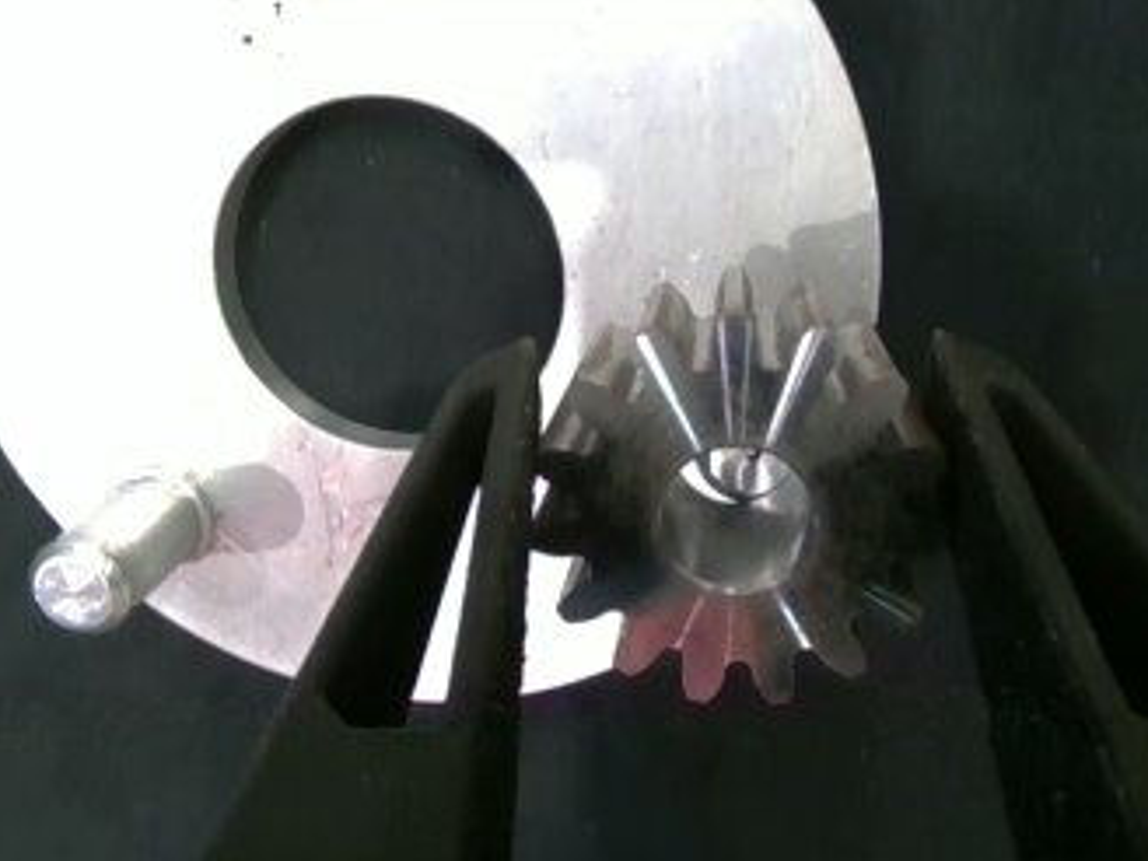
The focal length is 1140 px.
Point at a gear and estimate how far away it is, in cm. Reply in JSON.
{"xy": [736, 449], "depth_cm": 10.5}
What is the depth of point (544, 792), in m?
0.195
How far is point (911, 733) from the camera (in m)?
0.184
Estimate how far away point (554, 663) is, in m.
0.177
